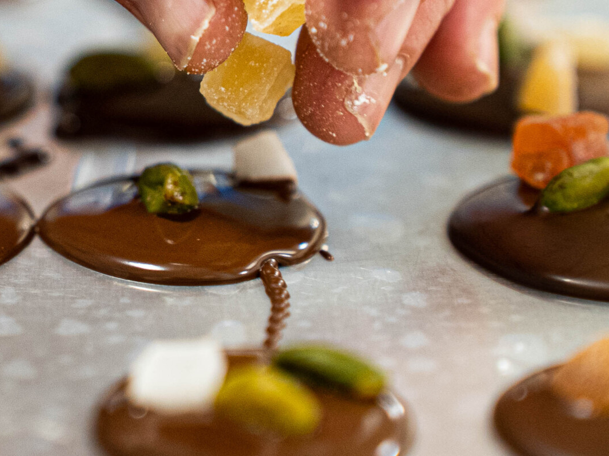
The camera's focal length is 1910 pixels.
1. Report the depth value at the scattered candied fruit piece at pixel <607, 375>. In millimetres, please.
240 millimetres
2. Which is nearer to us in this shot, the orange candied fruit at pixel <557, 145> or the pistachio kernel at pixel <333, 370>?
The pistachio kernel
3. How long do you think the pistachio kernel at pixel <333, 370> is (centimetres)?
1.4 centimetres
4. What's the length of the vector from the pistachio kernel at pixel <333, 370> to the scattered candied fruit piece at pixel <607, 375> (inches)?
1.4 inches
